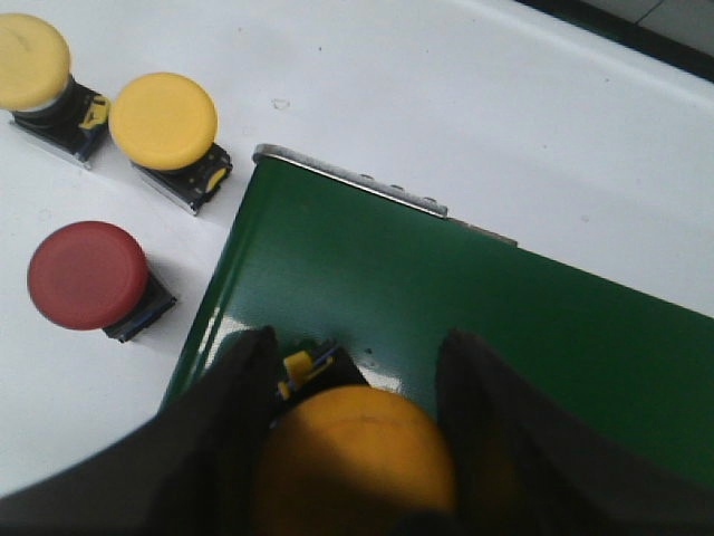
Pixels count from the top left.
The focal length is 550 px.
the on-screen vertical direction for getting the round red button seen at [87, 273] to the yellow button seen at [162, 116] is up
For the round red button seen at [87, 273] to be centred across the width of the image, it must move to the right.
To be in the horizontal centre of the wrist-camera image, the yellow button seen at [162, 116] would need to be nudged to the right.
